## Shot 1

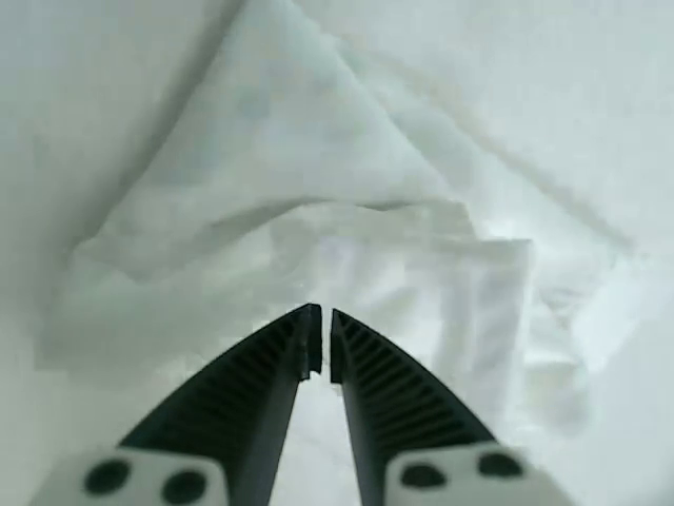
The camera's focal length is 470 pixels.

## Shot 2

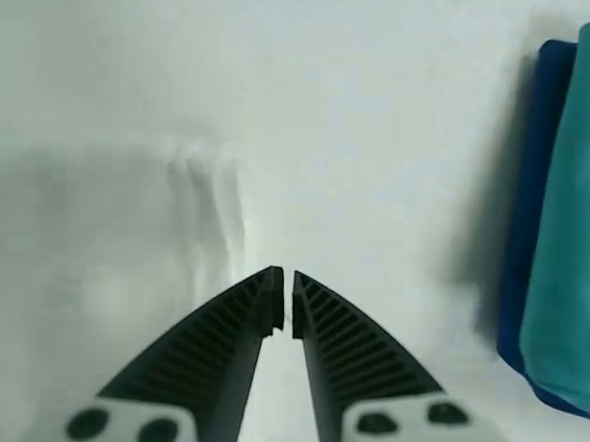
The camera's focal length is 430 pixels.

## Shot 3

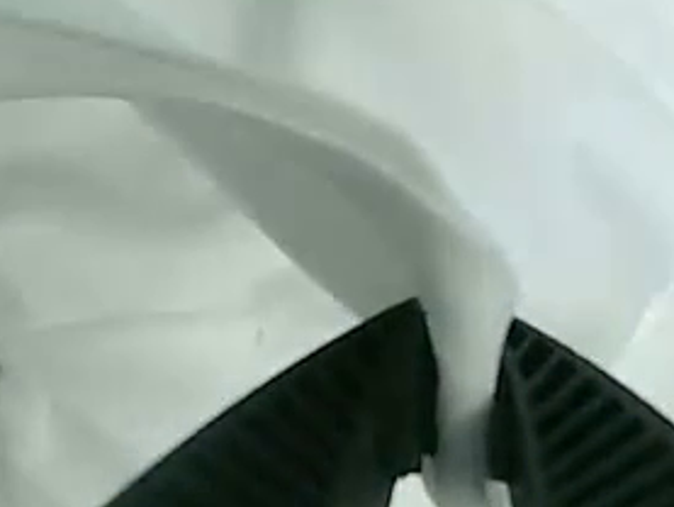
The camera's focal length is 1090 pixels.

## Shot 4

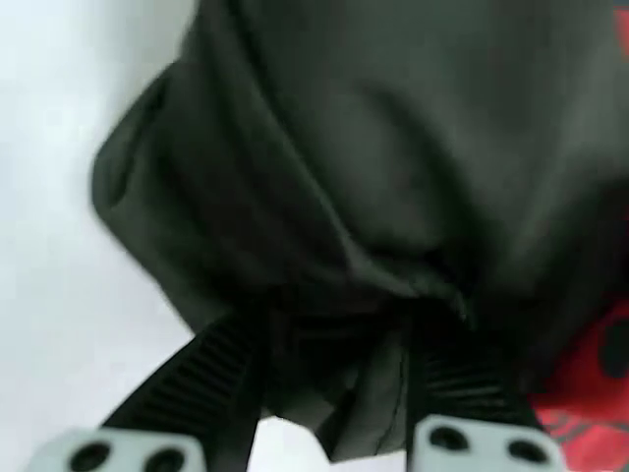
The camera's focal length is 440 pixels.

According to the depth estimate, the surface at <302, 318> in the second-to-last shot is 23.8 centimeters from the camera.
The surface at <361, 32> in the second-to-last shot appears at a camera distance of 21.3 centimeters.
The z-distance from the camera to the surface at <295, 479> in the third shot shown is 10.4 centimeters.
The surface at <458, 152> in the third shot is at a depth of 21.3 centimeters.
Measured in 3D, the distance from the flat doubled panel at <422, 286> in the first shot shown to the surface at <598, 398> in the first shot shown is 9.0 centimeters.
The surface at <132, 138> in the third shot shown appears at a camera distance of 23.1 centimeters.
